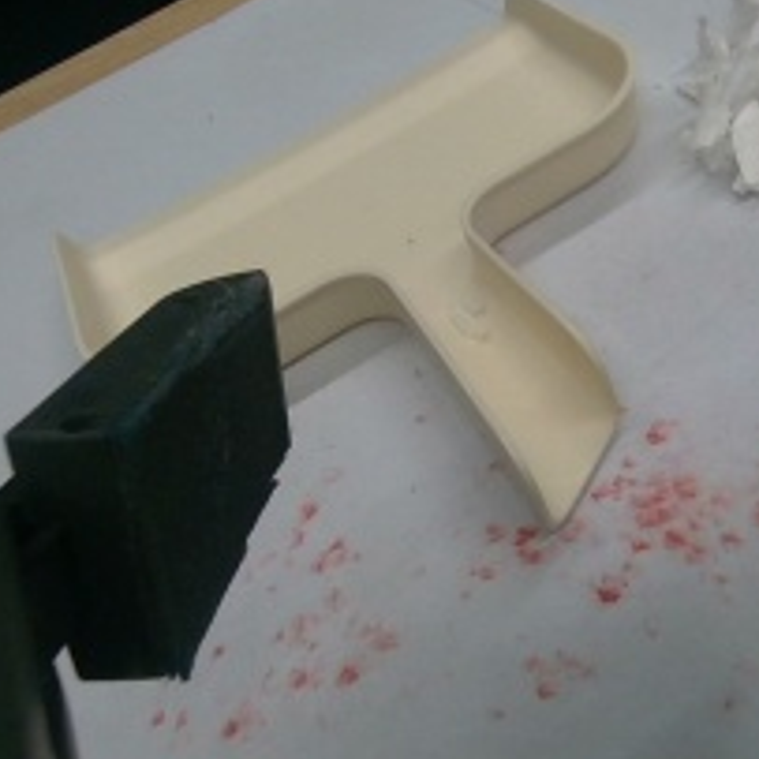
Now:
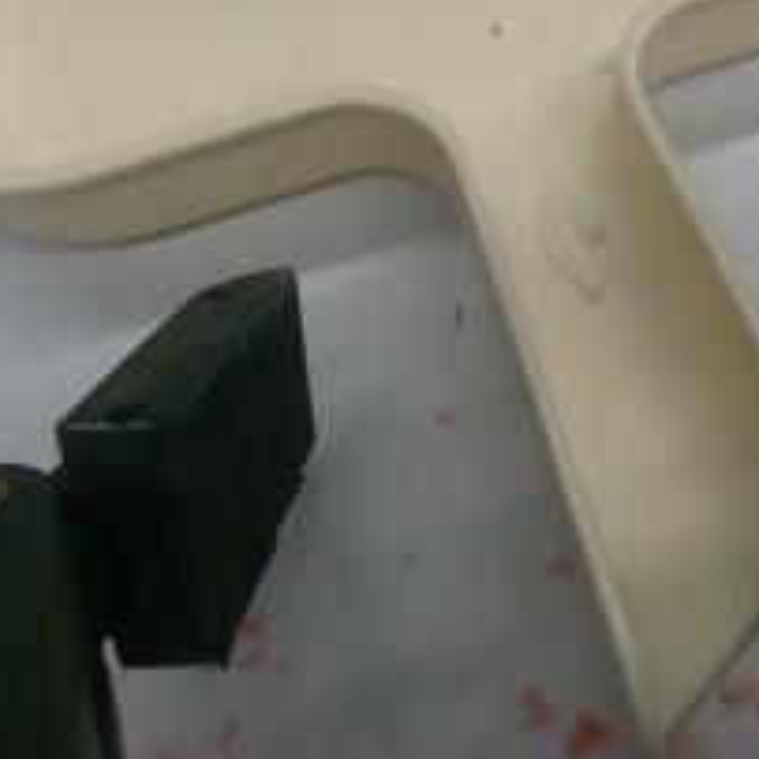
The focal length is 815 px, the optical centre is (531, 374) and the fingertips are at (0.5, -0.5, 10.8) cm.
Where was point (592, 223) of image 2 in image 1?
[476, 307]
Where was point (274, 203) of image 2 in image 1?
[313, 352]
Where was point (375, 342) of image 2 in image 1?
[371, 399]
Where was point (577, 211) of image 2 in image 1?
[467, 304]
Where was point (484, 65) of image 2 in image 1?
[407, 256]
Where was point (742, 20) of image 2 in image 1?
[528, 191]
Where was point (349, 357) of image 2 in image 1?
[360, 411]
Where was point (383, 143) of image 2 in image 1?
[361, 302]
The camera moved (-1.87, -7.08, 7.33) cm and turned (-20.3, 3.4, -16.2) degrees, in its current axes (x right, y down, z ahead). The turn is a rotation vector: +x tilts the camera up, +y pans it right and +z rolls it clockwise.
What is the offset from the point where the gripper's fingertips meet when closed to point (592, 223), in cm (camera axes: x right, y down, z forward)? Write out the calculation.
In image 1: (476, 307)
Lens distortion: small
With the camera's turn undone = (476, 307) rotated by (20.3, -3.4, 16.2) degrees = (486, -25)
Disparity in y = -25 - 223 = -248 px
Pixels from centre = -25 - 374 = -399 px
Depth = (focal length × move down - pixels from centre × move ahead) / disparity = (815 × (-7.08) - (-399) × 7.33) / (-248) = (-5770.2 - (-2924.67)) / (-248) = -2845.53 / (-248) = 11.5 cm
Right of the camera = (x - centre x) × depth / focal length = (592 - 531) × 11.5 / 815 = 0.9 cm
Down from the camera = (y - centre y) × depth / focal length = (223 - 374) × 11.5 / 815 = -2.1 cm
From the fingertips = (right, down, depth) - fingertips = (0.9, -2.1, 11.5) - (0.5, -0.5, 10.8) = (0.4, -1.6, 0.7) cm
Between the fingers? maybe
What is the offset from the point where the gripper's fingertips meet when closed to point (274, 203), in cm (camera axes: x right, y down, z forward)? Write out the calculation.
In image 1: (313, 352)
Lens distortion: small
With the camera's turn undone = (313, 352) rotated by (20.3, -3.4, 16.2) degrees = (298, -29)
Disparity in y = -29 - 203 = -232 px
Pixels from centre = -29 - 374 = -403 px
Depth = (focal length × move down - pixels from centre × move ahead) / disparity = (815 × (-7.08) - (-403) × 7.33) / (-232) = (-5770.2 - (-2953.99)) / (-232) = -2816.21 / (-232) = 12.1 cm
Right of the camera = (x - centre x) × depth / focal length = (274 - 531) × 12.1 / 815 = -3.8 cm
Down from the camera = (y - centre y) × depth / focal length = (203 - 374) × 12.1 / 815 = -2.5 cm
From the fingertips = (right, down, depth) - fingertips = (-3.8, -2.5, 12.1) - (0.5, -0.5, 10.8) = (-4.3, -2.0, 1.3) cm
Between the fingers? no
